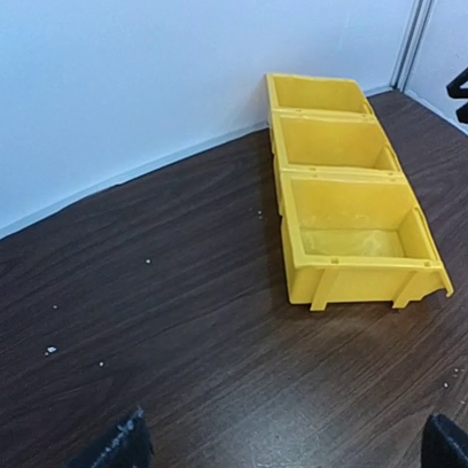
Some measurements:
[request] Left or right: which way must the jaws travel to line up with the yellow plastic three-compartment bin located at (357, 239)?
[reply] right
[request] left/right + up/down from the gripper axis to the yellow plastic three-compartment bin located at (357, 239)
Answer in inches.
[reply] 3.2 right; 3.6 down
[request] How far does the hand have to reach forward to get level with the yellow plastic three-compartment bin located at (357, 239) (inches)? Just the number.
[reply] 13.1
